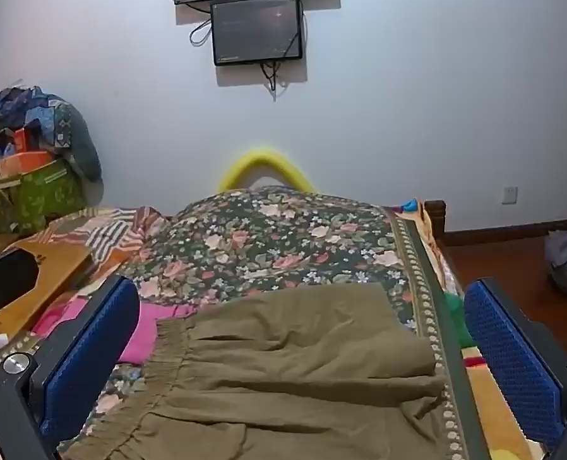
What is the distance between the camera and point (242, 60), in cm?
About 155.3 centimeters.
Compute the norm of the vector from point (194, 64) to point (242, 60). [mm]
Around 258 millimeters.
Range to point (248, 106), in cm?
It's 170.6 centimeters away.
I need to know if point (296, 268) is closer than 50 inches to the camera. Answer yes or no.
Yes
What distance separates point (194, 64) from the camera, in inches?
The camera is 64.7 inches from point (194, 64).
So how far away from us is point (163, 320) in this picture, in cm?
Roughly 58.6 centimeters from the viewpoint.
